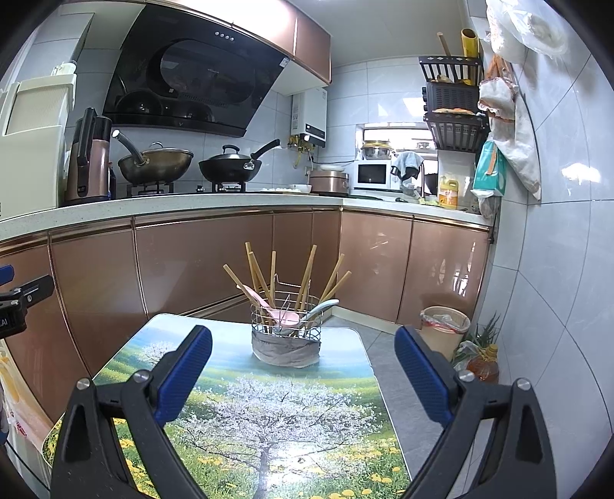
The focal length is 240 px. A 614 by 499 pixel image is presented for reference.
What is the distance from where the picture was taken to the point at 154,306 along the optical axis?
0.60 meters

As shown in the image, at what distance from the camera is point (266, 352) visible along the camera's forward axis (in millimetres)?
444

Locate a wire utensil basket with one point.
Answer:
[286,329]

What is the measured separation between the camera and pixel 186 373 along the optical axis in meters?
0.08

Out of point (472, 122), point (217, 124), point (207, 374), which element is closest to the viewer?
point (207, 374)

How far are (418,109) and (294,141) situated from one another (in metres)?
1.04

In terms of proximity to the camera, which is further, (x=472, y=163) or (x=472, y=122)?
(x=472, y=163)

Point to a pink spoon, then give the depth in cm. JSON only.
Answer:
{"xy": [265, 303], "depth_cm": 46.9}

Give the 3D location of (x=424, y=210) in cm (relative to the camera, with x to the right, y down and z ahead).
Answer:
(63.8, -25.3, 111.6)

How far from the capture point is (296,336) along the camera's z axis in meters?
0.44

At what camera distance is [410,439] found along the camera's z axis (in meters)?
0.62

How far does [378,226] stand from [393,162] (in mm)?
515

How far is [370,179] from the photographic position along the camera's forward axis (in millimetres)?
1777

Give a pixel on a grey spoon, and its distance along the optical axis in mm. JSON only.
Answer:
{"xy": [320, 307], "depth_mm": 430}

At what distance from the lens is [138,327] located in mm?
558

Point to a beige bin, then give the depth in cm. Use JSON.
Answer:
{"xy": [445, 329], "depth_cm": 90.9}

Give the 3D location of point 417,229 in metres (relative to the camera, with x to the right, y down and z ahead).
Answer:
(0.613, -0.156, 1.162)

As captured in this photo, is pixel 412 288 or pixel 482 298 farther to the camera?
pixel 412 288

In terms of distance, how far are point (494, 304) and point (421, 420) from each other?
0.61 metres

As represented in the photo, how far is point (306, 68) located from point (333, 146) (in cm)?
85.6

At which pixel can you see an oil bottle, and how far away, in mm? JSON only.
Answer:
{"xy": [483, 364], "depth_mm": 618}

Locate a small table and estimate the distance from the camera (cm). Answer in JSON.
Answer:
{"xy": [250, 422], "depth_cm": 30.9}

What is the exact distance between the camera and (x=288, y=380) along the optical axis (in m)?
0.42
